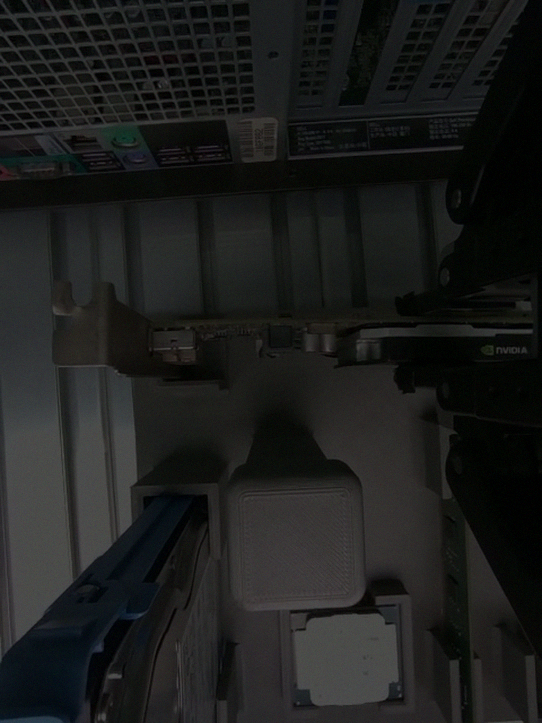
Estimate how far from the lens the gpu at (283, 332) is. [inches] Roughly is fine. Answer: 6 in
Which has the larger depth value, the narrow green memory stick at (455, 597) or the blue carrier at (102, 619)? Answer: the narrow green memory stick
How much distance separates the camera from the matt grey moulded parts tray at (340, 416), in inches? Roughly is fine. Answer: 9 in
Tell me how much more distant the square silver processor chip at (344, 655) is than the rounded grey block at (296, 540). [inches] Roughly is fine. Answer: 5 in
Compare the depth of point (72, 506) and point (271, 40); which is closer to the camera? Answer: point (271, 40)
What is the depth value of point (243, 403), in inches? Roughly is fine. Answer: 9 in
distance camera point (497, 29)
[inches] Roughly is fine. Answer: 7 in
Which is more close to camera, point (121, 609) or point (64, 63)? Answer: point (121, 609)
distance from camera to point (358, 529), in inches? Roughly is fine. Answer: 4 in
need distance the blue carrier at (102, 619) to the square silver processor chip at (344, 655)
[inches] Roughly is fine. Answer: 7 in
